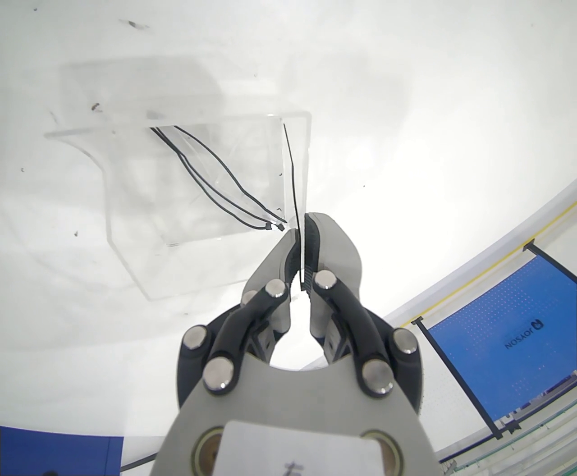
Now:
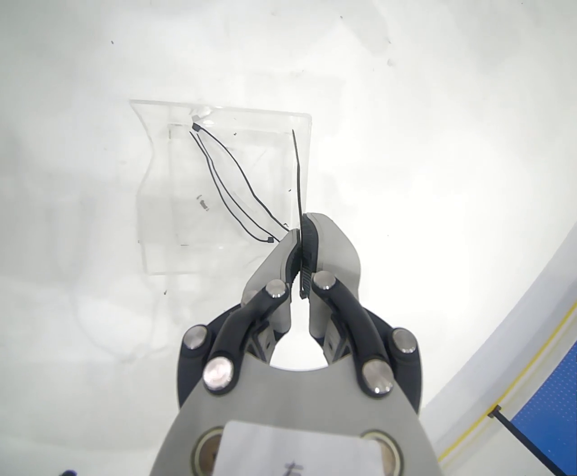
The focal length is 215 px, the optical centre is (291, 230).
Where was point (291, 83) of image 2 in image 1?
out of view
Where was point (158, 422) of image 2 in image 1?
[105, 348]
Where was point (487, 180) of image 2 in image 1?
[494, 132]
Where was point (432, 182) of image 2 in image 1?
[434, 123]
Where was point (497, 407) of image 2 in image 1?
[419, 318]
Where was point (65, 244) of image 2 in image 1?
out of view
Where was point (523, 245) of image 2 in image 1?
[497, 209]
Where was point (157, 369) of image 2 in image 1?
[91, 308]
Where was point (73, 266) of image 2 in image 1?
out of view
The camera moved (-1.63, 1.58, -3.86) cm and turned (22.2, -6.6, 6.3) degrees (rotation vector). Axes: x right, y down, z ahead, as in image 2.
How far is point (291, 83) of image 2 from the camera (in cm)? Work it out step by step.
In image 1: out of view, so can't triangulate
Estimated depth ~ 14.6 cm
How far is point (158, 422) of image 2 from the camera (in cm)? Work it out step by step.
In image 1: (105, 348)
Lens distortion: too large to triangulate
Estimated depth ~ 18.8 cm
